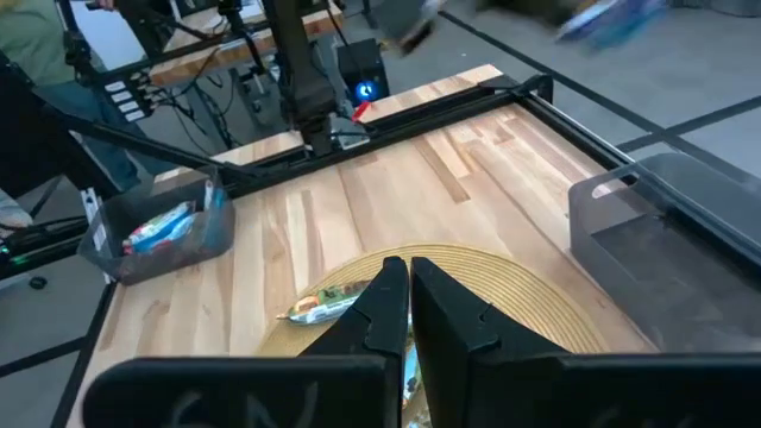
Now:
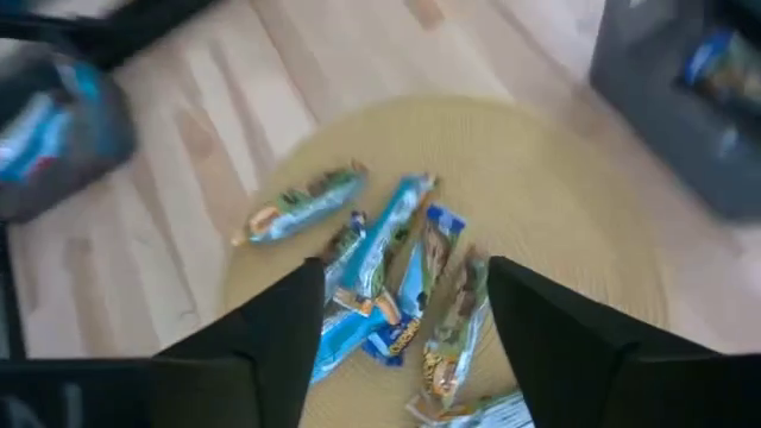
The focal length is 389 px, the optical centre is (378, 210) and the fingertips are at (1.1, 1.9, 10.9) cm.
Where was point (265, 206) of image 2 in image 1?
[309, 296]
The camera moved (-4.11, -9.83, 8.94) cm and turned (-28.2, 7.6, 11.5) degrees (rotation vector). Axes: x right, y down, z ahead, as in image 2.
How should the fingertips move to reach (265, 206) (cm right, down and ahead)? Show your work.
In image 1: (309, 296)
Lens distortion: small
Corrected for the turn = (309, 296) rotated by (28.2, -7.6, -11.5) degrees = (253, 119)
Shift in y = 119 - 206 = -87 px
Pixels from centre = 119 - 210 = -91 px
Depth = (focal length * move down - pixels from centre * move ahead) / shift = (389 * (-9.83) - (-91) * 8.94) / (-87) = (-3823.87 - (-813.54)) / (-87) = -3010.33 / (-87) = 34.6 cm
Right of the camera = (x - centre x) * depth / focal length = (265 - 378) * 34.6 / 389 = -10.1 cm
Down from the camera = (y - centre y) * depth / focal length = (206 - 210) * 34.6 / 389 = -0.4 cm
From the fingertips = (right, down, depth) - fingertips = (-10.1, -0.4, 34.6) - (1.1, 1.9, 10.9) = (-11.2, -2.3, 23.7) cm
Would the fingertips close on that exact spot? no
